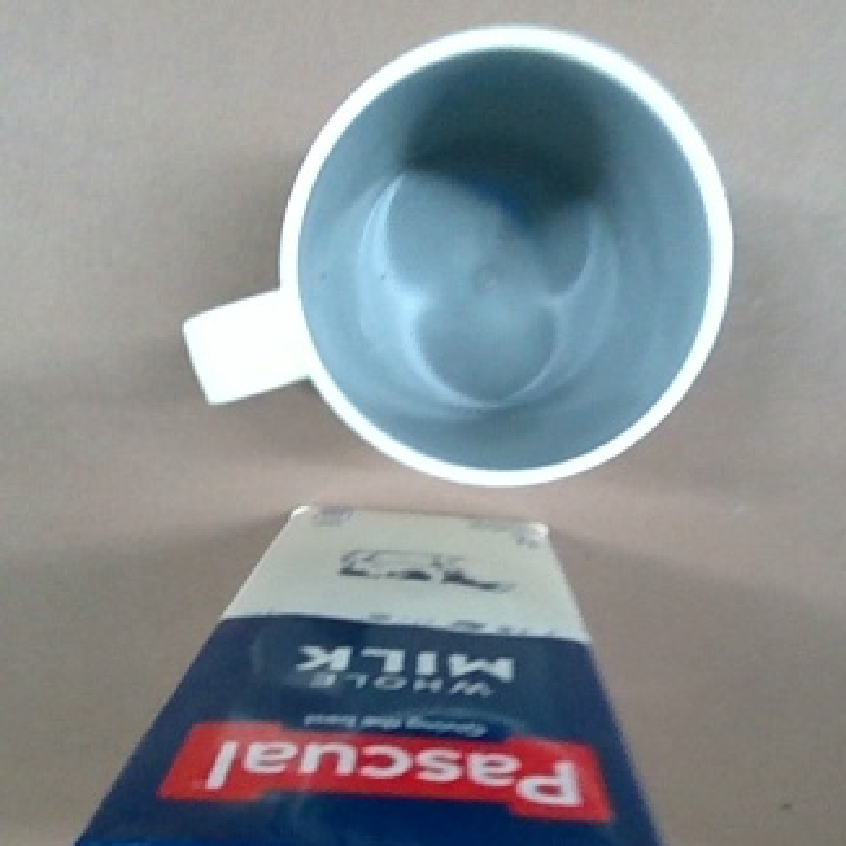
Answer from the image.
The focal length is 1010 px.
the cup est. width (cm): 8.1
